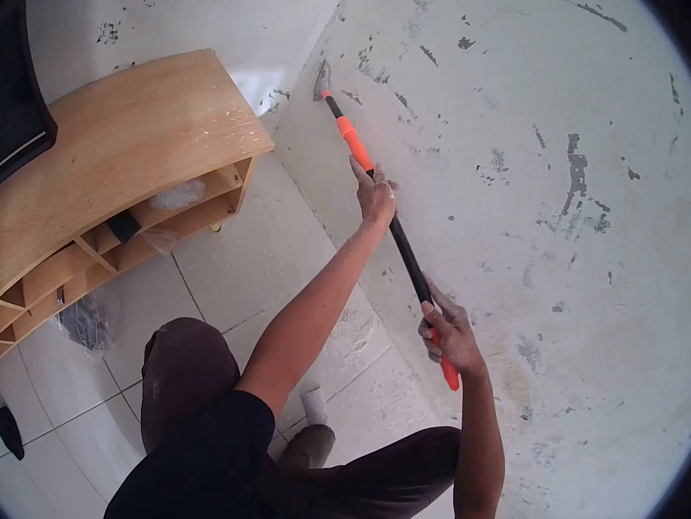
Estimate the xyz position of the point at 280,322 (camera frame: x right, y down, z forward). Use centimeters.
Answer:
(-8.4, 8.3, 33.4)

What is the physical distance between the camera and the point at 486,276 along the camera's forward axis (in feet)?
1.595

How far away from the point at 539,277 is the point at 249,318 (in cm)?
65.4

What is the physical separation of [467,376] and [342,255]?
274mm

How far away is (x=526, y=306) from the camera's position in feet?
1.410

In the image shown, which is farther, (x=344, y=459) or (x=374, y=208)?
(x=344, y=459)

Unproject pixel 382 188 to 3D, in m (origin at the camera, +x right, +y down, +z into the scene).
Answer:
(0.062, -0.116, 0.426)

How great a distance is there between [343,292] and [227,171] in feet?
1.001

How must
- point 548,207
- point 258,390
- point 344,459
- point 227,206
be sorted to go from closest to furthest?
point 258,390 → point 548,207 → point 227,206 → point 344,459

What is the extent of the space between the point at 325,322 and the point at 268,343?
8.6 centimetres

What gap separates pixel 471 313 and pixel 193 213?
2.108ft

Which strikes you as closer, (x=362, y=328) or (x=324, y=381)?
(x=324, y=381)

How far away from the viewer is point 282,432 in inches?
22.62

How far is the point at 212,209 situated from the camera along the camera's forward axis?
1.667 feet

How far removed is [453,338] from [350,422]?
474mm

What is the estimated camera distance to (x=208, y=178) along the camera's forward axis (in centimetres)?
41.2

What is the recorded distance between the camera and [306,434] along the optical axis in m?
0.568

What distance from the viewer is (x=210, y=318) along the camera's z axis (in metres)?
0.583

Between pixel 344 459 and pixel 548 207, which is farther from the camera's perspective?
pixel 344 459

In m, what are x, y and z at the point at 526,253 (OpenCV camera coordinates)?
(0.324, -0.011, 0.395)

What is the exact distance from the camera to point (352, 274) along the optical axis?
396 mm

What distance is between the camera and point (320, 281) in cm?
37.5

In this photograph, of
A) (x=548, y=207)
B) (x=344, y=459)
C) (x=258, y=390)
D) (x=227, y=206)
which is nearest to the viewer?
(x=258, y=390)
